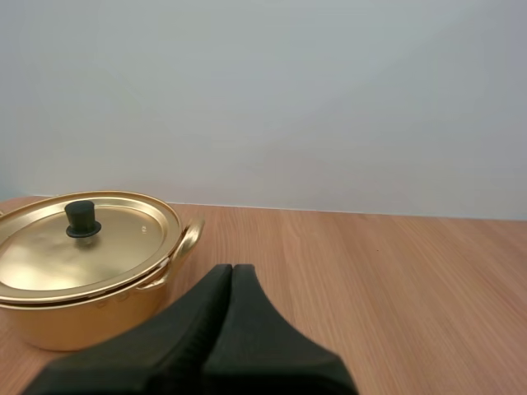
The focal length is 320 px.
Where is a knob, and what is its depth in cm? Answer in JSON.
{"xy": [83, 224], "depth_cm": 26.6}
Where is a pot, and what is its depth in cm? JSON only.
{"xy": [90, 259], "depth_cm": 24.7}
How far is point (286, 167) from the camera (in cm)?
48.0
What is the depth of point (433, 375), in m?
0.26
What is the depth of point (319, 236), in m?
0.45
